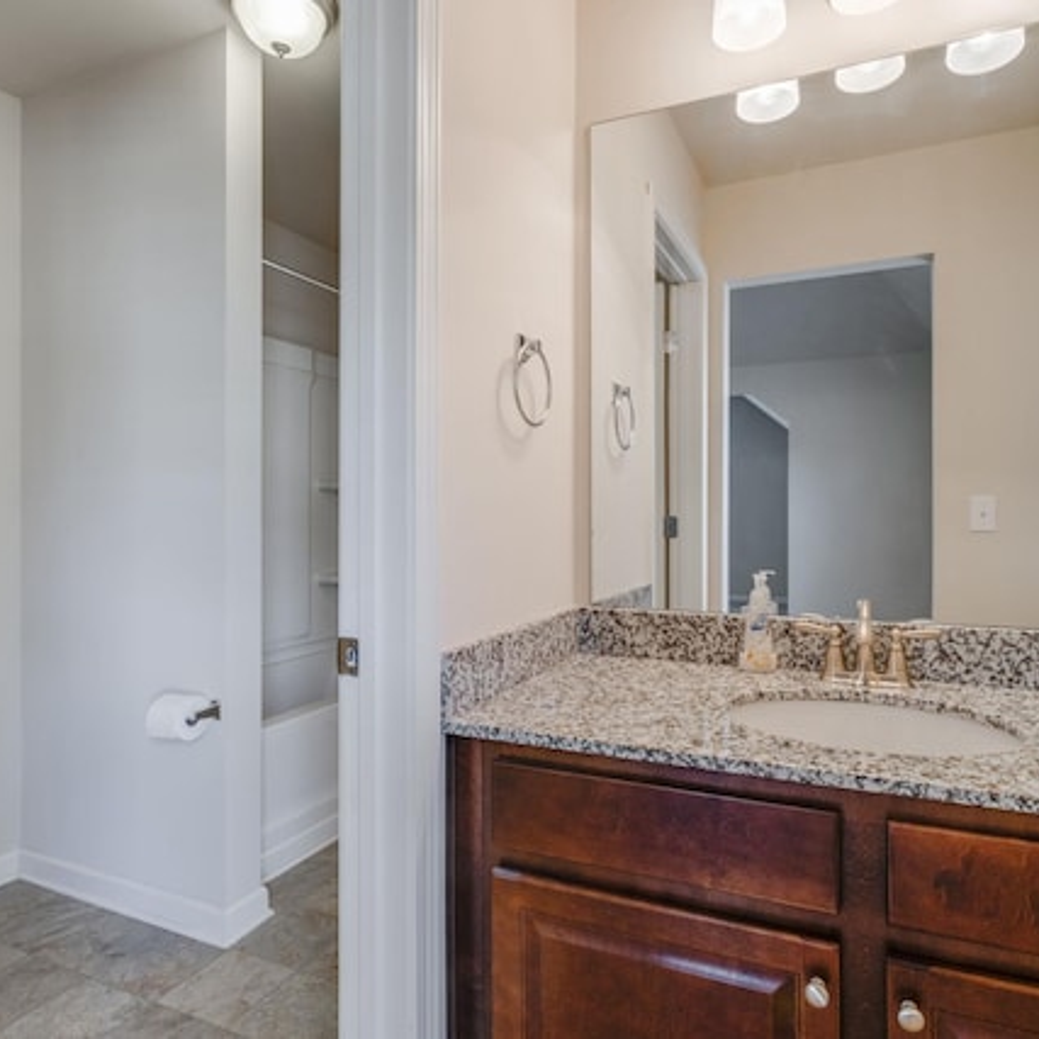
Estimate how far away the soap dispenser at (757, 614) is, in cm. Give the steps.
Opposite edges: (761, 569), (760, 672)
True size ≈ 20.0 cm
Size in pixels = √((761 - 760)² + (672 - 569)²) = 103 px
Focal length ≈ 720 px
Distance = focal length × true size / size in pixels = 720 × 20.0 / 103 = 139.8 cm
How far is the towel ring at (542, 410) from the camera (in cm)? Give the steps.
Opposite edges: (532, 337), (532, 428)
True size ≈ 17.2 cm
Size in pixels = 428 - 337 = 91 px
Distance = focal length × true size / size in pixels = 720 × 17.2 / 91 = 136.1 cm
